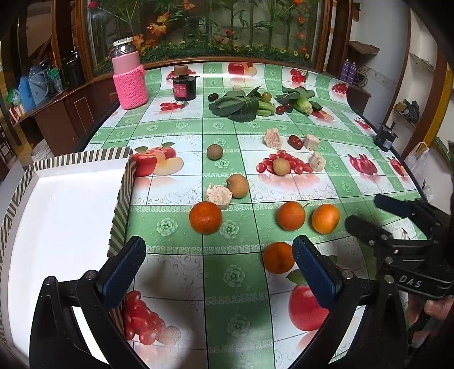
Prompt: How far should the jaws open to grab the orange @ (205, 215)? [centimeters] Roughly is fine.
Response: 3 centimeters

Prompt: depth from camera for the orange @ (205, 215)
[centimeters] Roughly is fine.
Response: 16 centimeters

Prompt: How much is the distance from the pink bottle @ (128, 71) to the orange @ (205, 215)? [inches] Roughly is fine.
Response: 15 inches

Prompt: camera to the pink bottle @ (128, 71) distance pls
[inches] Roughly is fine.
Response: 12 inches

